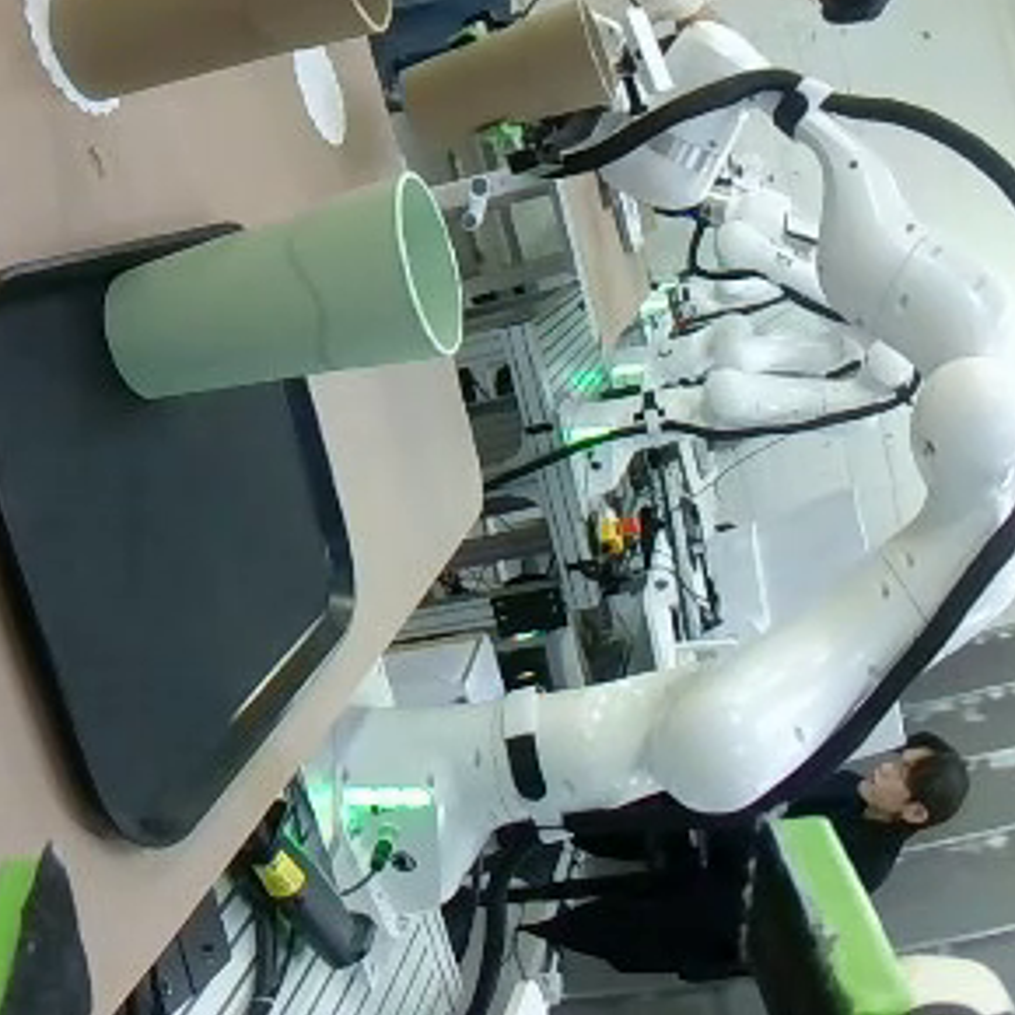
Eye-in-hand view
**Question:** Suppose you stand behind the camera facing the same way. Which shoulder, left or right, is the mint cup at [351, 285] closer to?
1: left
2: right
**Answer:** 1

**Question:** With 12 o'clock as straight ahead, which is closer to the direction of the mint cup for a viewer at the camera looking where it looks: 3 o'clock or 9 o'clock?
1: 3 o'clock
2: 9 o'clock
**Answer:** 2

